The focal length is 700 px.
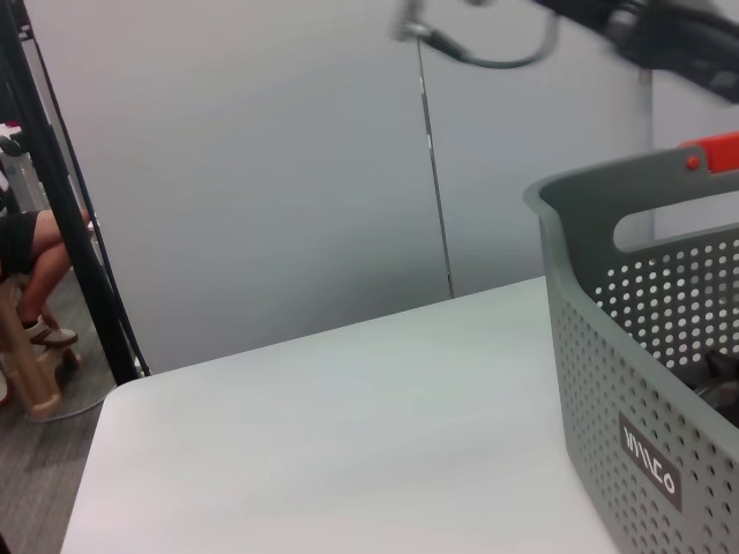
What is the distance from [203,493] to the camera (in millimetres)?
512

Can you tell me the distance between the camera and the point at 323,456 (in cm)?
52.7

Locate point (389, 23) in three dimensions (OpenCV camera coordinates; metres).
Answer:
(0.014, -0.260, 0.711)

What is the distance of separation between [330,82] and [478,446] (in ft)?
1.354

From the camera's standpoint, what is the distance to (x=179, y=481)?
0.530m

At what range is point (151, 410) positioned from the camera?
63.5cm

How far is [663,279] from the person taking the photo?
1.576 ft

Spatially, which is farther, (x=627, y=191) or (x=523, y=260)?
(x=523, y=260)

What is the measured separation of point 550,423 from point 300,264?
0.381 meters

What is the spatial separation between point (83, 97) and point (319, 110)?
240 millimetres

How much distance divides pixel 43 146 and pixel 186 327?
0.356 meters

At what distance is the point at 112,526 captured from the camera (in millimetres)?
496

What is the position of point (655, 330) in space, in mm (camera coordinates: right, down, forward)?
(196, 35, 495)

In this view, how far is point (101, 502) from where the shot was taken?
0.524 m

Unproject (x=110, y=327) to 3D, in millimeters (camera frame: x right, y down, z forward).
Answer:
(-403, 70, 1067)

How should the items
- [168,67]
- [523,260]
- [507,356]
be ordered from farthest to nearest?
[523,260], [168,67], [507,356]

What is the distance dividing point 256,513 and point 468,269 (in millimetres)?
427

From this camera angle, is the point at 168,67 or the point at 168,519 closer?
the point at 168,519

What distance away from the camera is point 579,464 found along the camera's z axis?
0.437m

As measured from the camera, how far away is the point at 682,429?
0.920 feet

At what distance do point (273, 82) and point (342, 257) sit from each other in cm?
20.7

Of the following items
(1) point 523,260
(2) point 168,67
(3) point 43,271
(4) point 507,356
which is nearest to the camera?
(4) point 507,356

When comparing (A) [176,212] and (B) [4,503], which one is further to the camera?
(B) [4,503]
